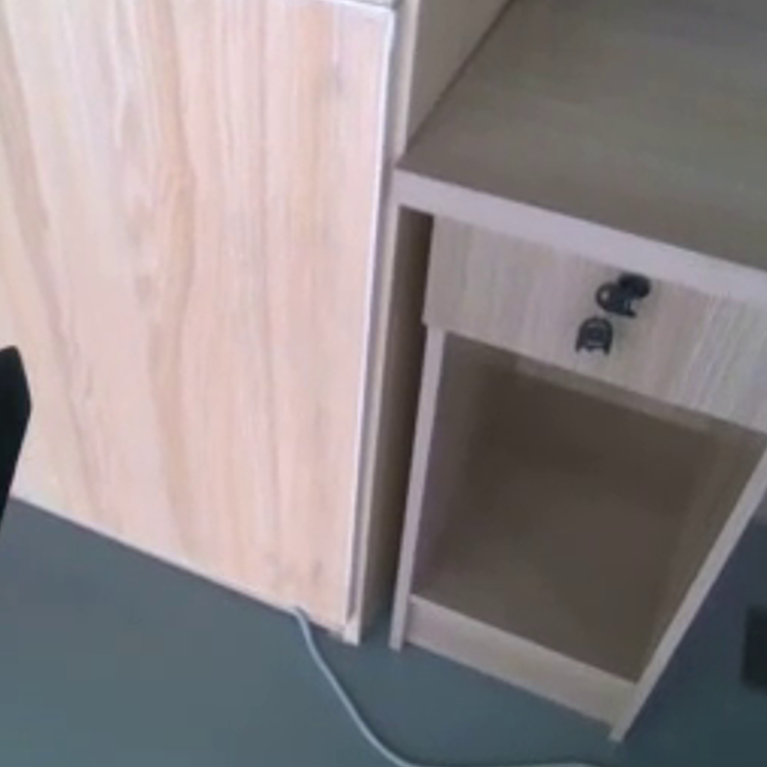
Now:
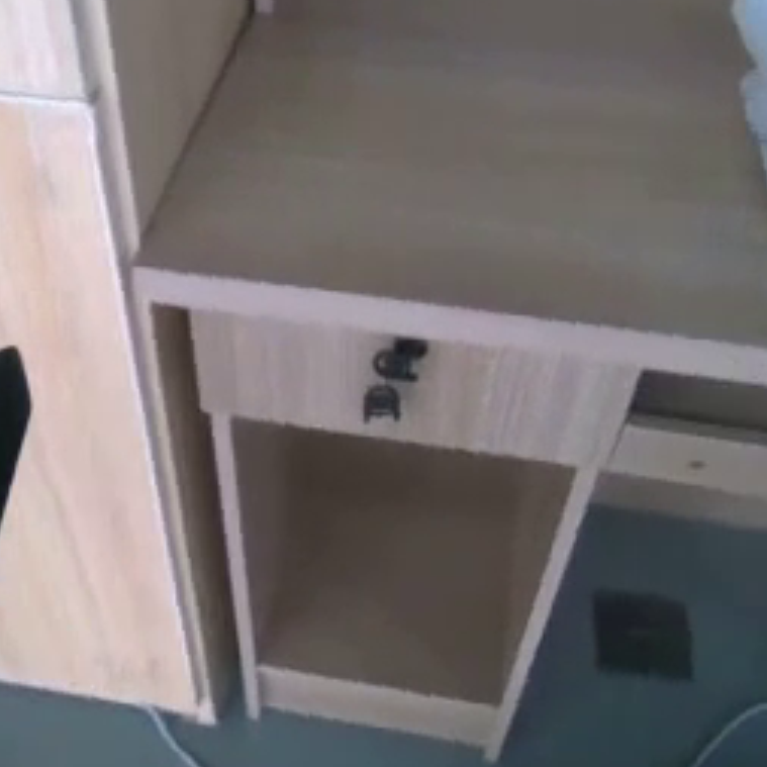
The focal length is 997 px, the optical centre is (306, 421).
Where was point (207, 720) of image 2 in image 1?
[351, 639]
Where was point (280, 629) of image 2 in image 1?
[437, 570]
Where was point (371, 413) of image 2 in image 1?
[583, 345]
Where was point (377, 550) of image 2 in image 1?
[543, 516]
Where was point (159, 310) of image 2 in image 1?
[406, 214]
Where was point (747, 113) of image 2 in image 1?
out of view
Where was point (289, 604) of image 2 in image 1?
[450, 547]
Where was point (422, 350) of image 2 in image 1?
[645, 289]
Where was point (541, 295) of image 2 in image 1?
out of view
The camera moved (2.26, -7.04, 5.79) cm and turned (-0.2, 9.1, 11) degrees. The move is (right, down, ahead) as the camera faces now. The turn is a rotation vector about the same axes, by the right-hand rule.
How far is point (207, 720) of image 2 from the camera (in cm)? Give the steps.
In image 1: (351, 639)
Lens distortion: small
Without the rotation = (351, 639) rotated by (0.2, -9.1, -11) degrees = (234, 638)
Parallax in y = 638 − 720 = -82 px
Pixels from centre = 638 − 421 = 217 px
Depth = (focal length × move down − pixels from centre × move ahead) ÷ parallax = (997 × (-7.04) − 217 × 5.79) ÷ (-82) = (-7018.88 − 1256.43) ÷ (-82) = -8275.31 ÷ (-82) = 100.9 cm
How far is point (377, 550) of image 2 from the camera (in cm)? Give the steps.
In image 1: (543, 516)
Lens distortion: small
Without the rotation = (543, 516) rotated by (0.2, -9.1, -11) degrees = (394, 479)
Parallax in y = 479 − 550 = -71 px
Pixels from centre = 479 − 421 = 58 px
Depth = (focal length × move down − pixels from centre × move ahead) ÷ parallax = (997 × (-7.04) − 58 × 5.79) ÷ (-71) = (-7018.88 − 335.82) ÷ (-71) = -7354.7 ÷ (-71) = 103.6 cm
